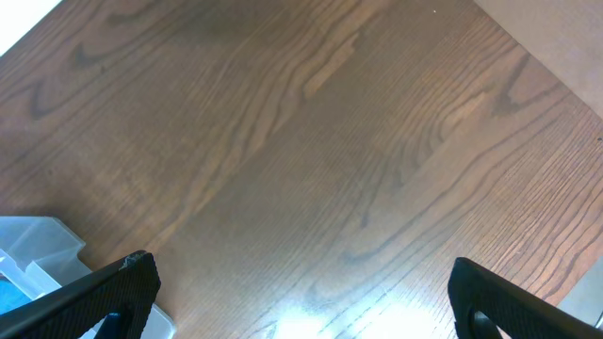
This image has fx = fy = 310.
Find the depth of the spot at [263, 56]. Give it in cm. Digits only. 43.4
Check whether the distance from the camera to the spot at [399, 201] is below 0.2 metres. no
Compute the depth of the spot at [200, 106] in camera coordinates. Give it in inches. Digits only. 16.8
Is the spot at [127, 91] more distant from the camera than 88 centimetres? no
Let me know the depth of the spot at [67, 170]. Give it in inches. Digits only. 16.5
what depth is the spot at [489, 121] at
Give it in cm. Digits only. 43.5
